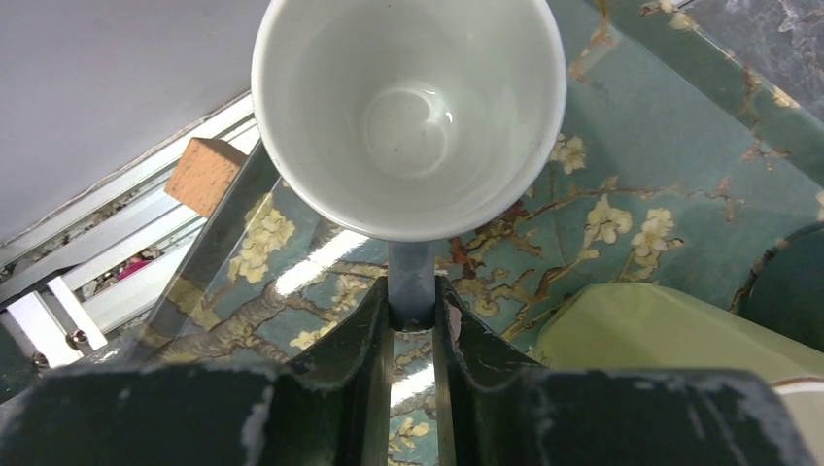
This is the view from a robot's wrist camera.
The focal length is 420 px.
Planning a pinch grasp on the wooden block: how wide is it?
I'd say 2.5 cm.
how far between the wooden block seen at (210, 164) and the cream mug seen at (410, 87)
Somewhere around 10.8 cm.
